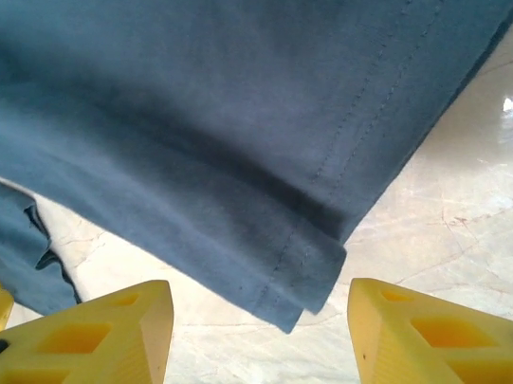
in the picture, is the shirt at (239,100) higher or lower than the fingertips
Higher.

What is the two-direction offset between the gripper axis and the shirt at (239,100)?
Left by 6 millimeters and up by 37 millimeters.

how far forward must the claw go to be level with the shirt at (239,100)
45 millimeters.

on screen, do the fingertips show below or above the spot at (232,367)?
Above.

